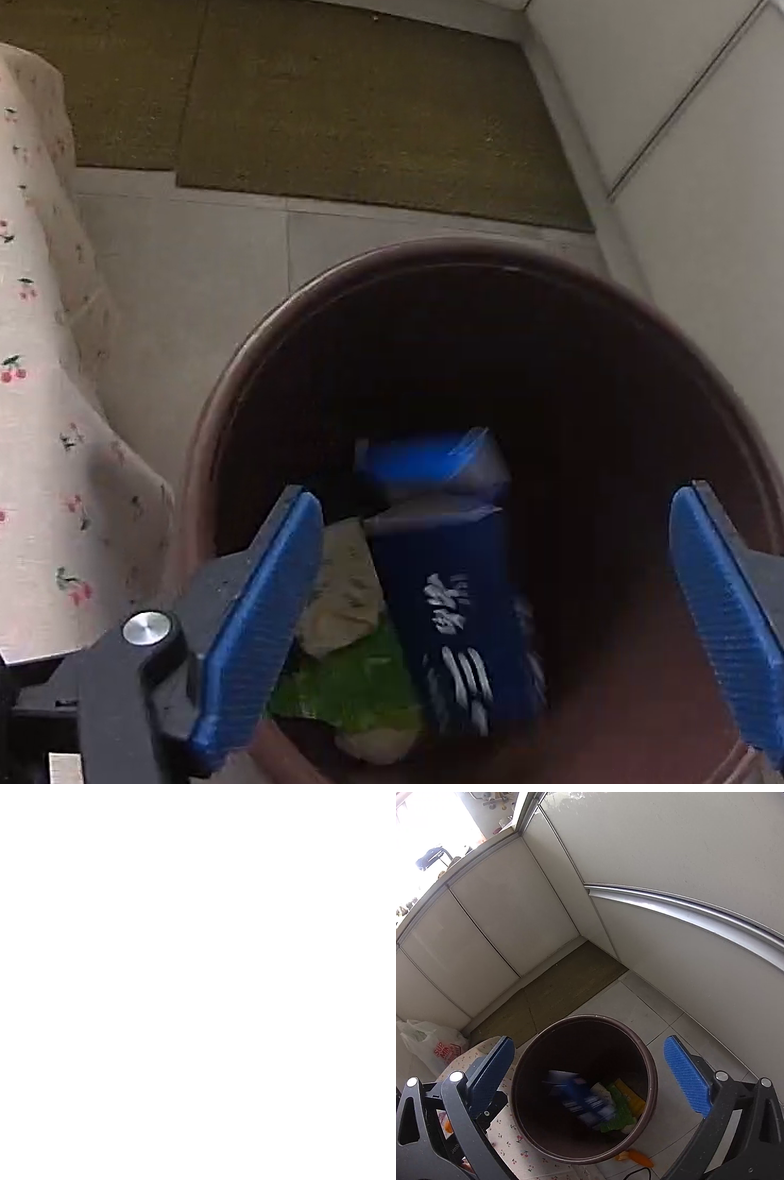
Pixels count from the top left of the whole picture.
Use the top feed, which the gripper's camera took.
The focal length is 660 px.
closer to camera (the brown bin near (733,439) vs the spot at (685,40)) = The brown bin near (733,439)
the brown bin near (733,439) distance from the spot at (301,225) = 46.3 cm
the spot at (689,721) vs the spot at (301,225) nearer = The spot at (689,721)
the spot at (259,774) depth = 39.0 cm
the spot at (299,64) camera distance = 73.0 cm
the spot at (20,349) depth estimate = 22.6 cm
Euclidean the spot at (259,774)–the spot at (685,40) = 71.5 cm
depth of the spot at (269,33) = 74.1 cm
